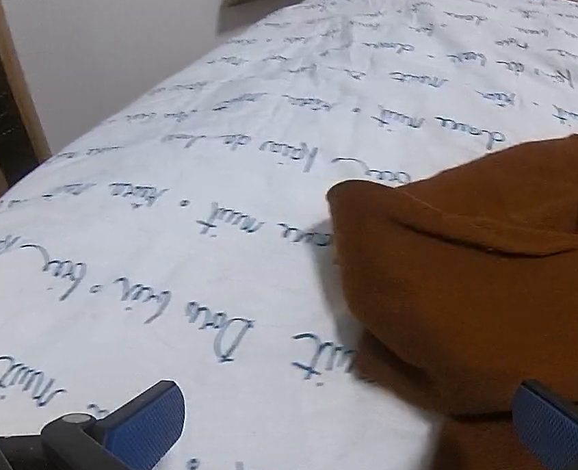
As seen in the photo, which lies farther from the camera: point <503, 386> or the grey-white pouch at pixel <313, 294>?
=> no grey-white pouch visible
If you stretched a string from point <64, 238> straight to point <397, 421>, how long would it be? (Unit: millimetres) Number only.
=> 217
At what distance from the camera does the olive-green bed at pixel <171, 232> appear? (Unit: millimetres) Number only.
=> olive-green bed not visible
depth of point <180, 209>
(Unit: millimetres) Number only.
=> 297
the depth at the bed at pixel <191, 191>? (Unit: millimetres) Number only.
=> 307
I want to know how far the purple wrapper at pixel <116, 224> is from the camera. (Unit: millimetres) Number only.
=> not in this picture
